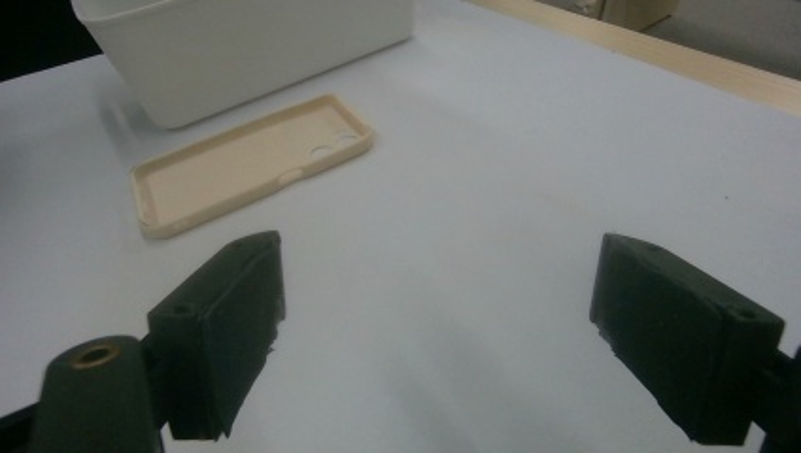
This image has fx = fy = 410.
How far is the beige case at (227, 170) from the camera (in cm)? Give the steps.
Physical size ~ 16.4 cm
Opposite edges: (139, 206), (358, 119)
Apparent size = sqrt((358 - 139)**2 + (206 - 119)**2) = 236 px
Distance from the camera = focal length * physical size / apparent size = 410 * 16.4 / 236 = 28.5 cm
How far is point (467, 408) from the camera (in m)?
0.175
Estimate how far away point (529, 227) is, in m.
0.239
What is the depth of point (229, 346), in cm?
7.3
